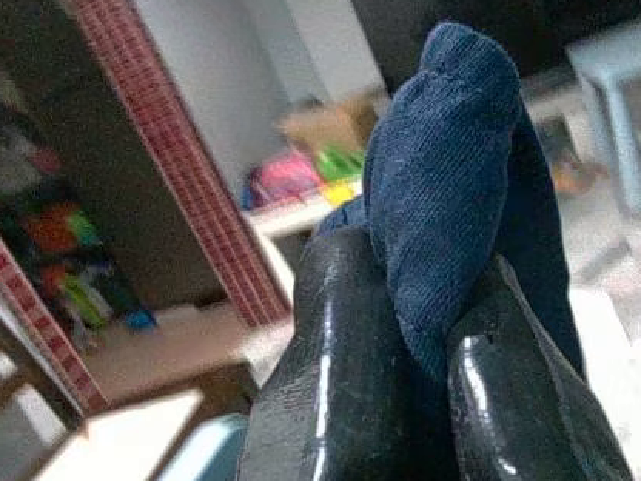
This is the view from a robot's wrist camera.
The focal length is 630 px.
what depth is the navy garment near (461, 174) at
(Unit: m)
Approximately 0.071 metres
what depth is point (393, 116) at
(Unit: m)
Approximately 0.083 metres
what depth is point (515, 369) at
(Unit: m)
Approximately 0.061 metres
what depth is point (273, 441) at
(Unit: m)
Approximately 0.061 metres
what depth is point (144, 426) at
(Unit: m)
Approximately 0.990 metres
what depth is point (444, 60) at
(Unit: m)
Approximately 0.080 metres
